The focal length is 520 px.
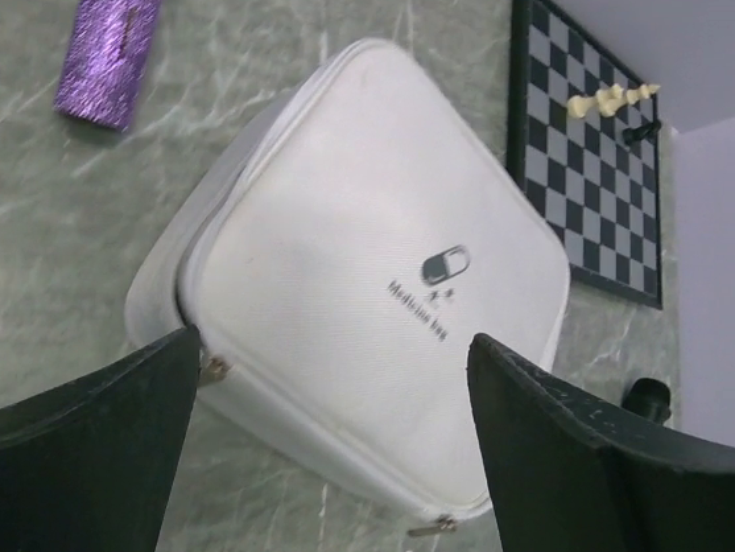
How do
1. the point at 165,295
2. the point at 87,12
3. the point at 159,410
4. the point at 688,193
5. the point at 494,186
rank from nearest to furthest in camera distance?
the point at 159,410 → the point at 165,295 → the point at 87,12 → the point at 494,186 → the point at 688,193

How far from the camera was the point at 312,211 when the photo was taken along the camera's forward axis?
0.876 ft

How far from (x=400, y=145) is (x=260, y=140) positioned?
89mm

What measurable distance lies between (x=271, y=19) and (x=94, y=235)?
21.0cm

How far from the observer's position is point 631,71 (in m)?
0.70

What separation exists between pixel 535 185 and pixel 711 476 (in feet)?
1.70

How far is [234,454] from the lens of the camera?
32.8 centimetres

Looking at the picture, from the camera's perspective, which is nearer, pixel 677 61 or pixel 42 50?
pixel 42 50

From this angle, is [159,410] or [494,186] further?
[494,186]

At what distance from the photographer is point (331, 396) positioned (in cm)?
27.2

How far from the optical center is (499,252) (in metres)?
0.35

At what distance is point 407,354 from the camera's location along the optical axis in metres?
0.30

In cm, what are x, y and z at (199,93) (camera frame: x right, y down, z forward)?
(-11.2, -12.2, 34.1)

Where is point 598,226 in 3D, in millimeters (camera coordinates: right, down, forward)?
(268, -57, 605)

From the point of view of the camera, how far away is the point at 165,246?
0.31 metres

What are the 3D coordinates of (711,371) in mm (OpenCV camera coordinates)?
(492, 137, 743)

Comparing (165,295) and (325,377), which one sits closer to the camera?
(165,295)

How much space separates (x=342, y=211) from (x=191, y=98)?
0.14 metres

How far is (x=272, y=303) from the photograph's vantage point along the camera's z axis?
0.25 metres

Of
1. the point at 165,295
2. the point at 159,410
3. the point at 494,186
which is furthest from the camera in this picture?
the point at 494,186

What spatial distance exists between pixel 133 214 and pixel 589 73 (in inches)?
22.18

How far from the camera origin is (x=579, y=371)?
1.915 feet

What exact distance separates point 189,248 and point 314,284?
65mm
